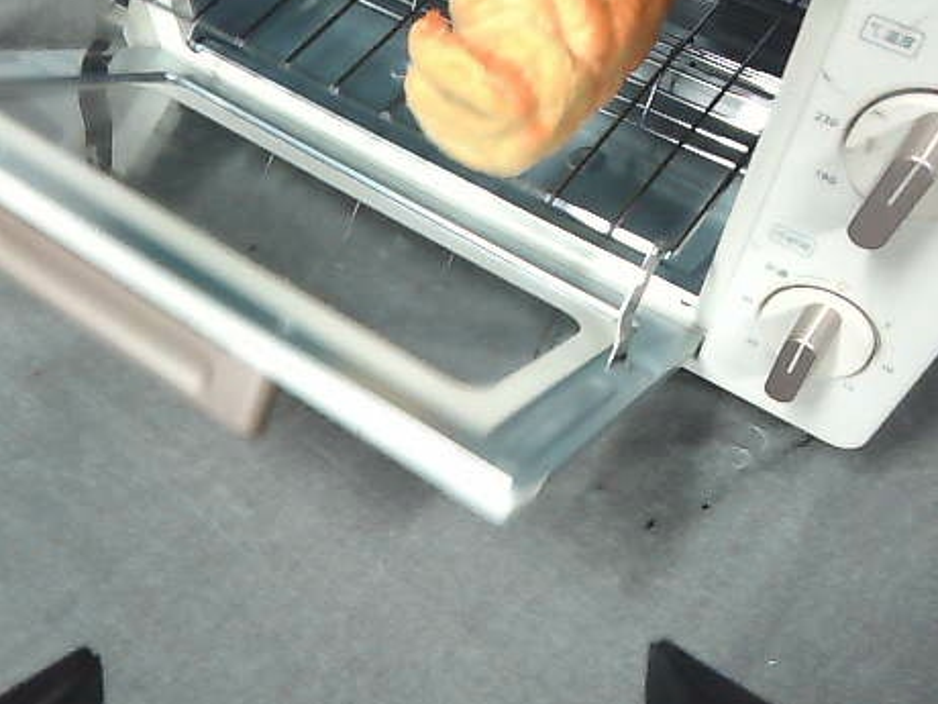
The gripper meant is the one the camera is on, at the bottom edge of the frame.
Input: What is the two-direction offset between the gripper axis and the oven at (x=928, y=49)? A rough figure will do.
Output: 12 centimeters to the right, 8 centimeters up
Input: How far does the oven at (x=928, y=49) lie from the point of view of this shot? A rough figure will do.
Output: about 21 centimeters
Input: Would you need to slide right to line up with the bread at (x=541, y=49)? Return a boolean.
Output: true
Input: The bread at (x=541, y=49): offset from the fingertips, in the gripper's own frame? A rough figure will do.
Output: 5 centimeters to the right, 9 centimeters up, 20 centimeters forward
